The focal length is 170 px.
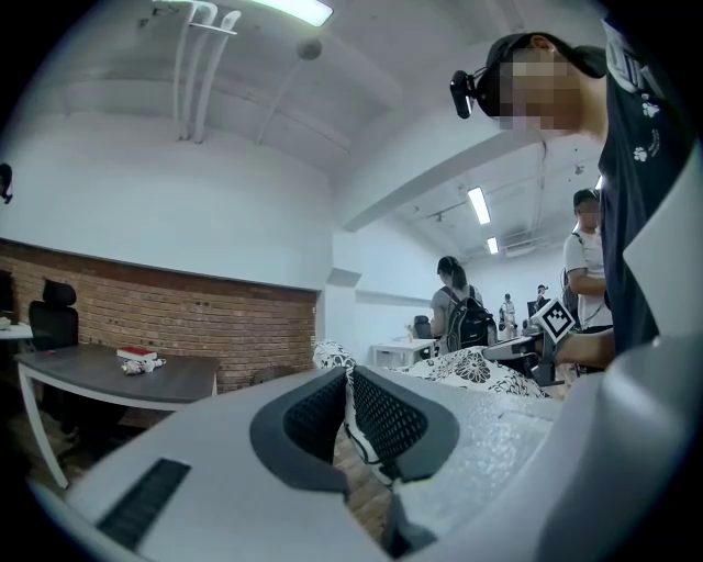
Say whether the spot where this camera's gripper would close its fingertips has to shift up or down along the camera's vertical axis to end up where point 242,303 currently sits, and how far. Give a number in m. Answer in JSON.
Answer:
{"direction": "down", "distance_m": 0.086}

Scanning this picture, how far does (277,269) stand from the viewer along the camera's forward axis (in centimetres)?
107.7

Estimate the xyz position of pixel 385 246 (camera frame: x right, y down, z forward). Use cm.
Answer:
(43.1, -46.1, 207.5)

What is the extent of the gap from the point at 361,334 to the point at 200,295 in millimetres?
1531

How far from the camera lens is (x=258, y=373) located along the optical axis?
3.336 ft

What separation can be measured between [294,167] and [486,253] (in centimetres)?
426.3

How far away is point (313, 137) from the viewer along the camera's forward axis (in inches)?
50.09

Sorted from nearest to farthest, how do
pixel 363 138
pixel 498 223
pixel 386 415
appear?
pixel 386 415
pixel 363 138
pixel 498 223

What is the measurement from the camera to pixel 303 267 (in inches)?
47.86

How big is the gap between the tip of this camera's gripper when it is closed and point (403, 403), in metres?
0.049

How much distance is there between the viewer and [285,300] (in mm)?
1203

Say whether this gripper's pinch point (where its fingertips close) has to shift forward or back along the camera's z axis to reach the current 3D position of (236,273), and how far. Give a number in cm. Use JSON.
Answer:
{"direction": "forward", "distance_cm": 78.5}

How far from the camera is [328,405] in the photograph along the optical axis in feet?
0.274

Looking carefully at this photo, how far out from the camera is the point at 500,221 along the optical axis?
2537mm

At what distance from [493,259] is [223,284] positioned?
4747mm

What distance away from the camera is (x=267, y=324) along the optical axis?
109.7 centimetres

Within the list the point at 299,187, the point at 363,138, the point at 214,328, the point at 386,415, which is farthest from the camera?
the point at 363,138

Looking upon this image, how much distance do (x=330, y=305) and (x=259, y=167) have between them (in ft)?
3.928

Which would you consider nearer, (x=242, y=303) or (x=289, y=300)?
(x=242, y=303)

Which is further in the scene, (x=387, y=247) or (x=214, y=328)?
(x=387, y=247)

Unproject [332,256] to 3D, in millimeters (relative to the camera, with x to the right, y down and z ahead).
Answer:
(-160, -222, 1393)

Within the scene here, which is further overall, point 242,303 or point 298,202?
point 298,202

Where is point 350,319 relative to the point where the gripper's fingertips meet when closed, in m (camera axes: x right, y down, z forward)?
(-0.010, 0.290, 1.382)

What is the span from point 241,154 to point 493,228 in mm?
4245

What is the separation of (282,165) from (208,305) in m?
1.152

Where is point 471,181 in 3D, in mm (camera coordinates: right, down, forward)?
(1818, -1525, 1963)

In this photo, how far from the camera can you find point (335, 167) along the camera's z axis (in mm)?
1477
